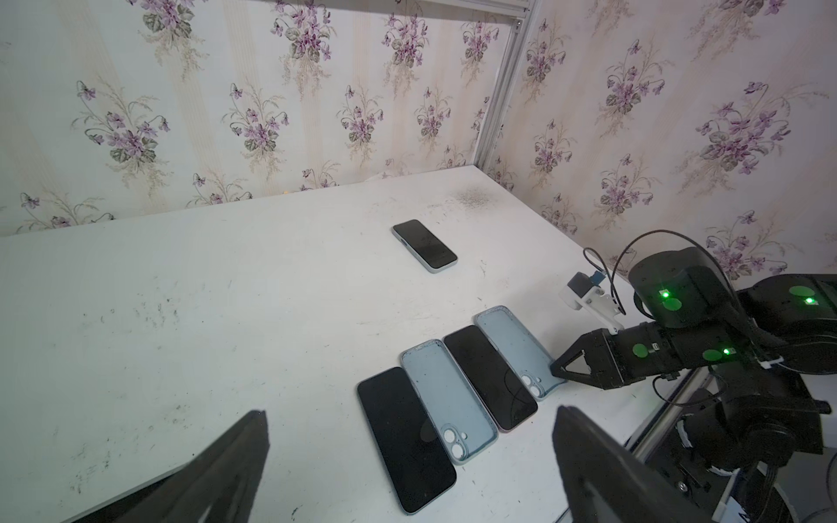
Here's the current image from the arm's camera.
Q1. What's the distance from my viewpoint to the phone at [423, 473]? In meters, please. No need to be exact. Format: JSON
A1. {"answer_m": 0.34}

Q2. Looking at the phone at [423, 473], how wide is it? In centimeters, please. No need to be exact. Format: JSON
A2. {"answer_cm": 7}

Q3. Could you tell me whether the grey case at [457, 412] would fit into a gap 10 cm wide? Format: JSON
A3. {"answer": true}

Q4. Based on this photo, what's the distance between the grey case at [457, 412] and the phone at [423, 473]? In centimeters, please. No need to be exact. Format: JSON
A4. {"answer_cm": 8}

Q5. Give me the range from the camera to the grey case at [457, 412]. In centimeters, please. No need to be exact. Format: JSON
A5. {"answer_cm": 39}

